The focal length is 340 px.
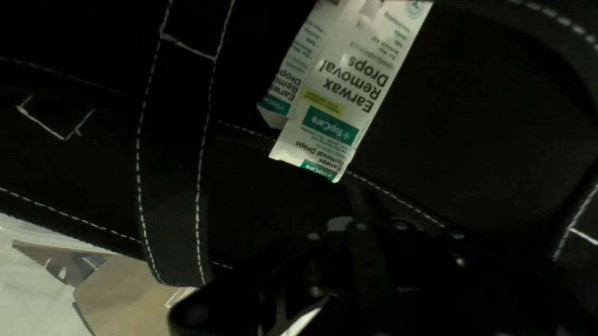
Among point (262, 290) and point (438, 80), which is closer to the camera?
point (262, 290)

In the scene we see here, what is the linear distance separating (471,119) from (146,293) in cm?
65.5

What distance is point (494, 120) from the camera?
175 millimetres

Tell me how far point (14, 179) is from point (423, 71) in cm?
19.3

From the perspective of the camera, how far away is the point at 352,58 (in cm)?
16.5

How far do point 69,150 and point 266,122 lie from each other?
0.310 feet

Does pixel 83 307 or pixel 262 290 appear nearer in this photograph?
pixel 262 290

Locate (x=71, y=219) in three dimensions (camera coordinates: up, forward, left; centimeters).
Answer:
(-2.4, 16.6, 11.1)

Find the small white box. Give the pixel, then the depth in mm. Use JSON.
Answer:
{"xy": [355, 88], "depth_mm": 171}

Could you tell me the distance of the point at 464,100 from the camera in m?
0.172

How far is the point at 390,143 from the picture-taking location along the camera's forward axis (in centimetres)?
18.8

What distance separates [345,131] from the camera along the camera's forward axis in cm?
18.3

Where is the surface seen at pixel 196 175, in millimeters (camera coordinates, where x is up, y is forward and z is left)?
(-3, 154, 47)

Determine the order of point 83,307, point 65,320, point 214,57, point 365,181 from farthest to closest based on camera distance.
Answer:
point 65,320
point 83,307
point 365,181
point 214,57

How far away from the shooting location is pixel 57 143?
15.9cm

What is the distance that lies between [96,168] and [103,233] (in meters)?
0.034

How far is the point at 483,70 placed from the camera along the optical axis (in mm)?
166

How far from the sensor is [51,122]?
0.156 metres
